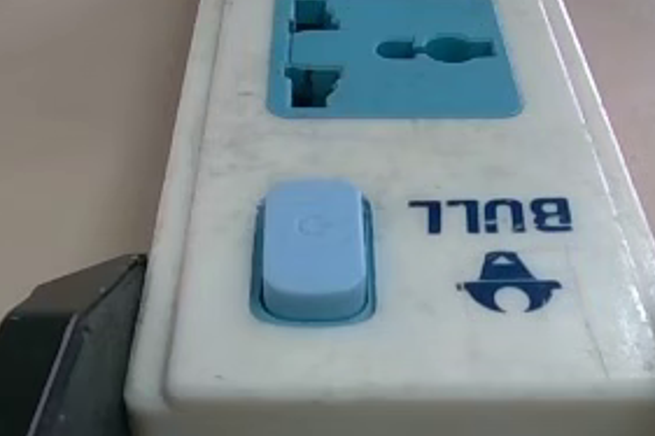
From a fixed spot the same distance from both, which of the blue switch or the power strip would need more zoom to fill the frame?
The blue switch
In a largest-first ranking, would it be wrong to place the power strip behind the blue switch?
Yes
